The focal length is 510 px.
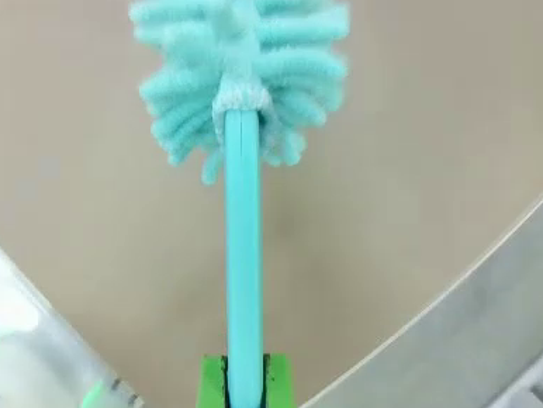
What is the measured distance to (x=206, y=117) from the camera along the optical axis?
5.80 inches

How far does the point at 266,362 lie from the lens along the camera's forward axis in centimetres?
13.3

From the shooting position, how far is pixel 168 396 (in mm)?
444

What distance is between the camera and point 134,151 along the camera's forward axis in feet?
1.364

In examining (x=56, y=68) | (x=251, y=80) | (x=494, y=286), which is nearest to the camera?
(x=251, y=80)

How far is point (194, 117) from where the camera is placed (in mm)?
148

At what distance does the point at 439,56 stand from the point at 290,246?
213 millimetres

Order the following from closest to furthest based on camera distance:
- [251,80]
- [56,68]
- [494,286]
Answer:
[251,80] → [56,68] → [494,286]

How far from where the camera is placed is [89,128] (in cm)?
41.1

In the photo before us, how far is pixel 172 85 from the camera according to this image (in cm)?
14.1

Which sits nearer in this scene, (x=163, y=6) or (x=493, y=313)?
(x=163, y=6)

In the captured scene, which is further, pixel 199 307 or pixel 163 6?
pixel 199 307

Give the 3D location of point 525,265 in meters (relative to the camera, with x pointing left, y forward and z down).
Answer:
(-0.743, 1.349, 0.166)

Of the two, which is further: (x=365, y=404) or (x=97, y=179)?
(x=365, y=404)

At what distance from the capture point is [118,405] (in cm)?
58.0

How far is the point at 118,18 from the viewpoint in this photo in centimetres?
40.2

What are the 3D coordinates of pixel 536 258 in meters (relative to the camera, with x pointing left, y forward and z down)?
(-0.781, 1.348, 0.146)

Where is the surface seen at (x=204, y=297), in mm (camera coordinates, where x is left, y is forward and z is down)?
(58, 434, 81)

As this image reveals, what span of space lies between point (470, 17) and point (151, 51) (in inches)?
11.23

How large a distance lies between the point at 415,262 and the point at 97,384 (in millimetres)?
408

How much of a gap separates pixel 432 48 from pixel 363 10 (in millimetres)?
69

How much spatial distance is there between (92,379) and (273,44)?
55.3cm

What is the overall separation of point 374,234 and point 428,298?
0.081m
